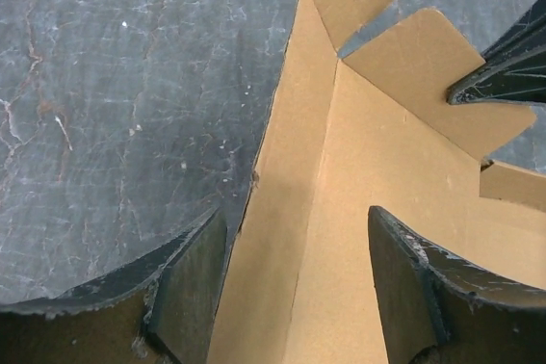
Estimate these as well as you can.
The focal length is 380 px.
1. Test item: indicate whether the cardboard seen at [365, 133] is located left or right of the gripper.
right
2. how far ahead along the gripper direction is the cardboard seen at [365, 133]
0.083 m
